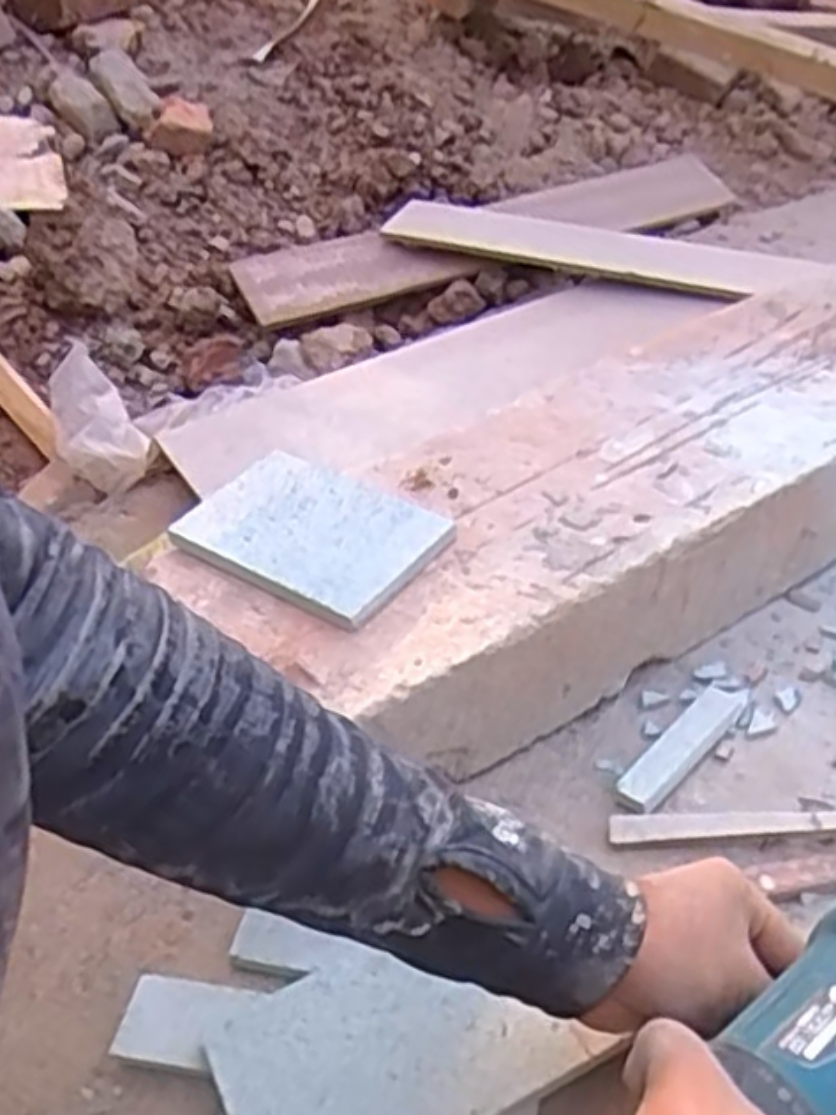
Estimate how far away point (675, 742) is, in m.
0.599
